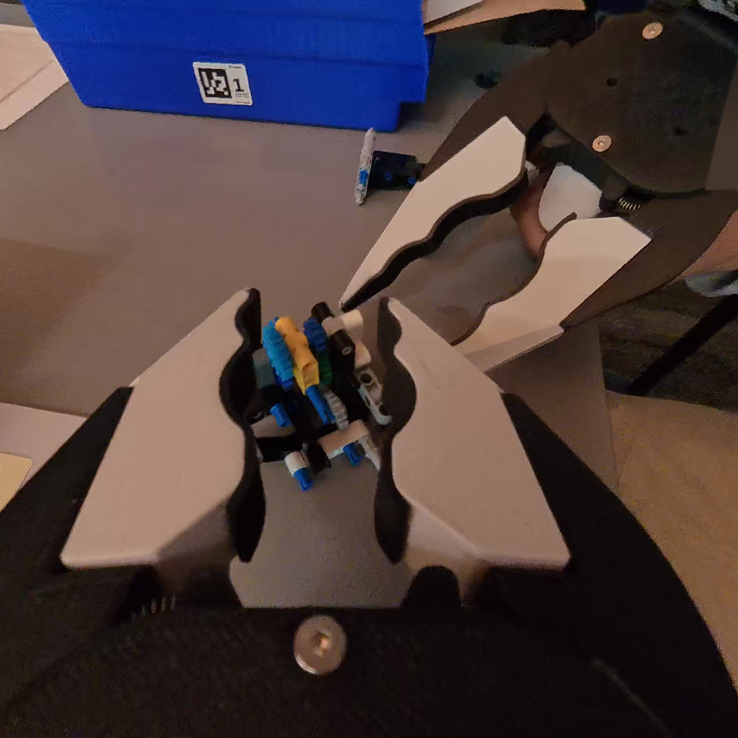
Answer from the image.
A straight line from the blue bin at [234, 41] to the grey table at [85, 242] would be one hundred seventy-two millimetres long.
The grey table at [85, 242] sits two hundred sixty-one millimetres from the camera.
Between the small black sub-assembly at [388, 172] and point [578, 449], the distance is two hundred one millimetres.
From the lens, the blue bin at [234, 41] is about two hundred eighty-four millimetres away.
The vector from point [299, 463] to point [6, 164] has a length of three hundred twenty-eight millimetres.
